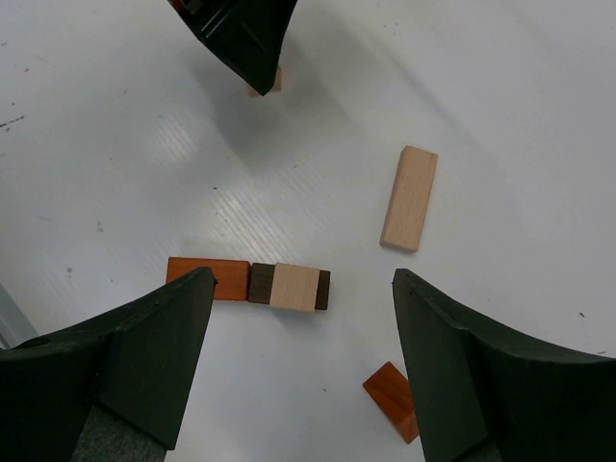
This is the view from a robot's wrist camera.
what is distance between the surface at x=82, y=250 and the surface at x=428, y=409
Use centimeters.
29.6 centimeters
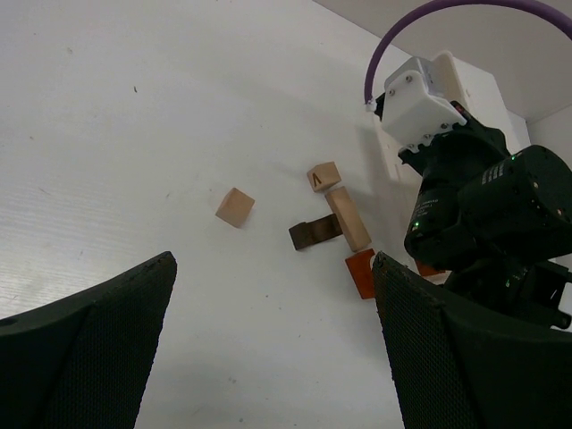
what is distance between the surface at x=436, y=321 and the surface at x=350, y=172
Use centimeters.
46.3 centimeters
